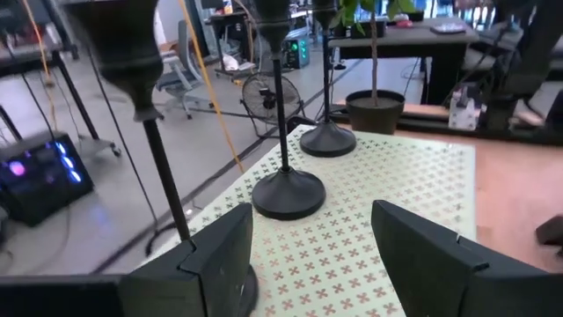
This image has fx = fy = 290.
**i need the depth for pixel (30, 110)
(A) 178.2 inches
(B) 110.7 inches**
B

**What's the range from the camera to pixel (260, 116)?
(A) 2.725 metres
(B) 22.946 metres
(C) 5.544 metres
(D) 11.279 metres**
A

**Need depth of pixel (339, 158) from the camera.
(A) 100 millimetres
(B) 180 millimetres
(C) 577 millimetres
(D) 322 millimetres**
D

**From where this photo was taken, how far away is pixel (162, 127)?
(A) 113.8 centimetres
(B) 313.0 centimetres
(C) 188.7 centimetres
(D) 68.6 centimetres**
B

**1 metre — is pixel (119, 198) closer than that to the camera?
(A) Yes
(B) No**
B

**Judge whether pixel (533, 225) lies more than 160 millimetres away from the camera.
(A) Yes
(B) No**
A

